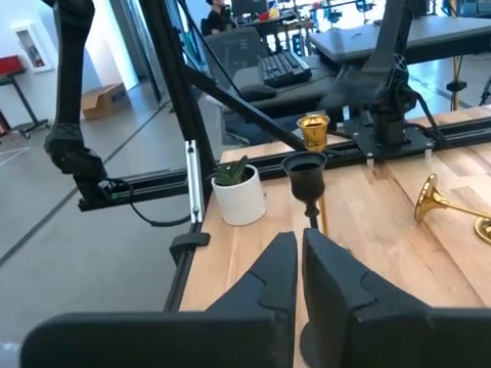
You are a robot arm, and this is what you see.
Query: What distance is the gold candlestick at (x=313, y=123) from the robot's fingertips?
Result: Around 23.9 centimetres.
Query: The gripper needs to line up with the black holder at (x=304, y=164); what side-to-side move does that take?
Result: 1.5 centimetres right.
